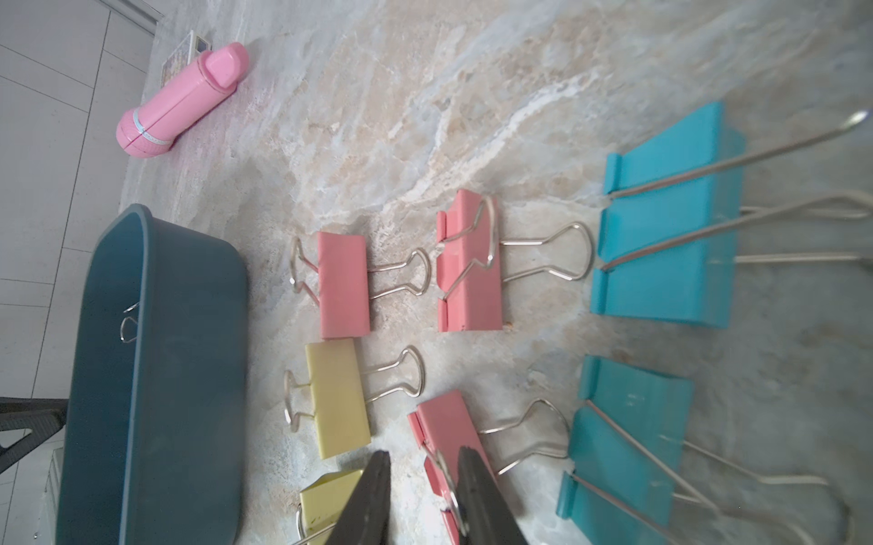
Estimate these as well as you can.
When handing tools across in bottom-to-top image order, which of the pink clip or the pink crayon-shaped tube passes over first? the pink clip
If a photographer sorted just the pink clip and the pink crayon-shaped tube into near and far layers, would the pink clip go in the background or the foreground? the foreground
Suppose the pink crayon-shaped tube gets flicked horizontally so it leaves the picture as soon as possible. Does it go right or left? left
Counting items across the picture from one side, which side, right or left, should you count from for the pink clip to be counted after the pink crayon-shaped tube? left
